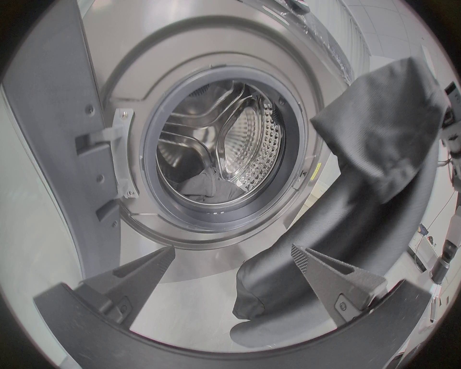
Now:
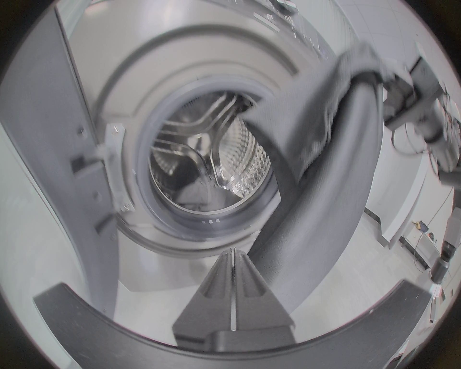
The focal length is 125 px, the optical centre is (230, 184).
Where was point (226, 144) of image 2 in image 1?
[231, 137]
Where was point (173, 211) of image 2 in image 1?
[178, 201]
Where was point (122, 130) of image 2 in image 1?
[130, 113]
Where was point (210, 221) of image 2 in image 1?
[215, 213]
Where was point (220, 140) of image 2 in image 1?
[226, 133]
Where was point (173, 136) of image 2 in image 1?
[178, 127]
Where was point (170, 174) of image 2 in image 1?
[174, 166]
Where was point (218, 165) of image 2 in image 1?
[223, 158]
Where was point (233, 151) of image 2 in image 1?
[238, 145]
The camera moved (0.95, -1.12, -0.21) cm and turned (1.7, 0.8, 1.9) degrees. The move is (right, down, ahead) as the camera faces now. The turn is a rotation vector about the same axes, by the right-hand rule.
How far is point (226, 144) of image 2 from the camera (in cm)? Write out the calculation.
Match in image 1: (231, 137)
Lens distortion: small
With the camera's turn undone = (231, 137) rotated by (-1.7, -0.8, -1.9) degrees = (228, 141)
Parallax in y = 141 - 144 = -3 px, too small to triangulate
Estimated depth ≈ 49.8 cm
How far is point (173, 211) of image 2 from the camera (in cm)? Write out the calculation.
Match in image 1: (178, 201)
Lens distortion: small
With the camera's turn undone = (178, 201) rotated by (-1.7, -0.8, -1.9) degrees = (176, 207)
Parallax in y = 207 - 211 = -4 px, too small to triangulate
Estimated depth ≈ 27.4 cm
